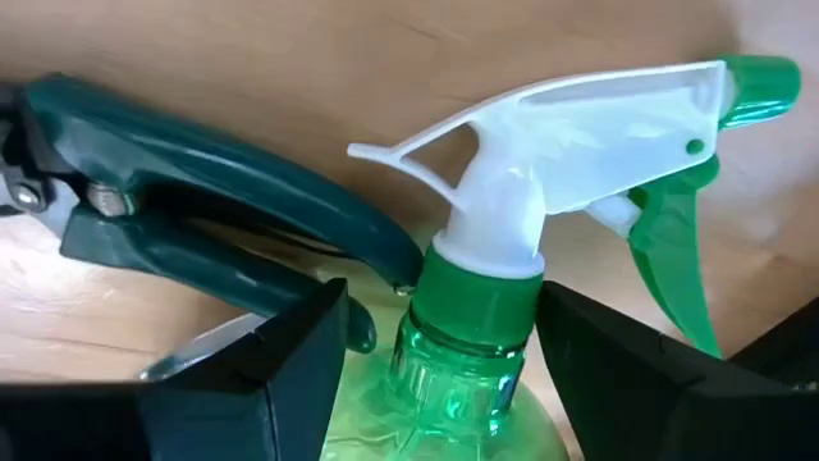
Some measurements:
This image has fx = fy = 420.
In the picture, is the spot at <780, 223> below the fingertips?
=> no
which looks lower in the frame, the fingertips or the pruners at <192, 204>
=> the fingertips
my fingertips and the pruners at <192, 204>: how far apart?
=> 70 mm
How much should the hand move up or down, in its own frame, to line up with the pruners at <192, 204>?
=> up by 24 mm
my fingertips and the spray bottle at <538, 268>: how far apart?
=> 25 mm
